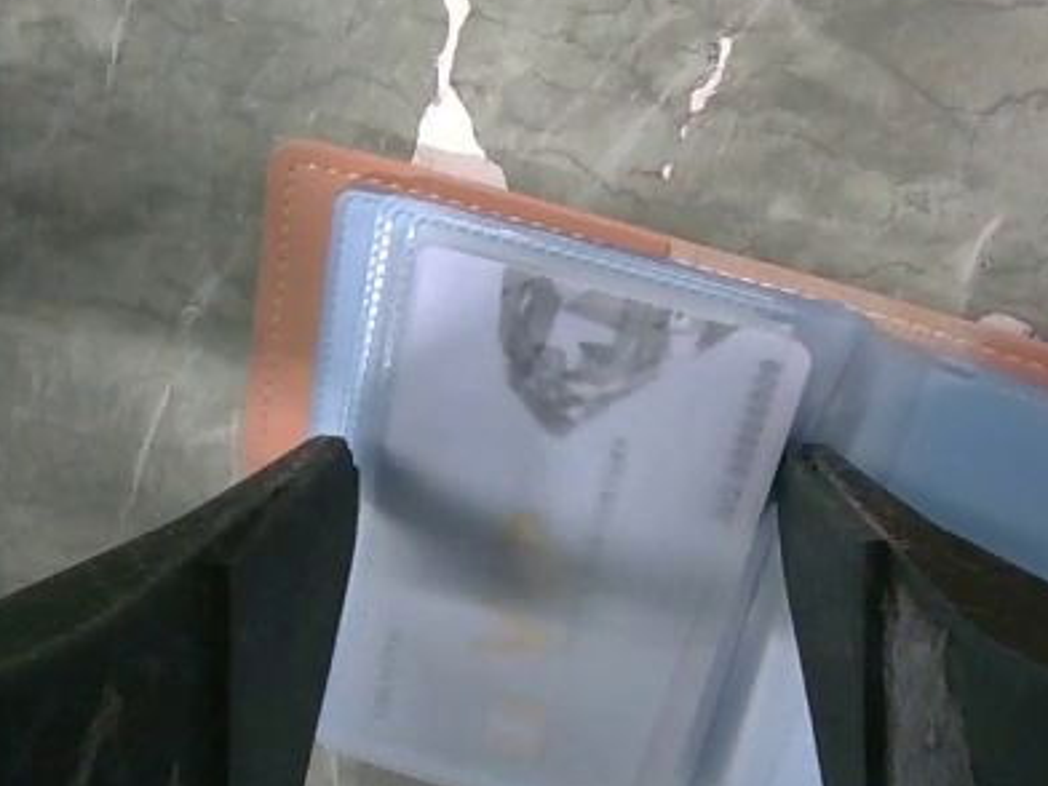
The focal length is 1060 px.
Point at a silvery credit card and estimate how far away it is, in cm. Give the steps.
Location: (573, 450)
Endpoints: (371, 488), (744, 592)
Apparent span = √((744 - 371)² + (592 - 488)²) = 387 px
Actual span ≈ 5.6 cm
Distance = focal length · actual span / apparent span = 1060 · 5.6 / 387 = 15.3 cm
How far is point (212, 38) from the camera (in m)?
0.153
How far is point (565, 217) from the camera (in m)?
0.149
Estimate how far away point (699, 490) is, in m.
0.144
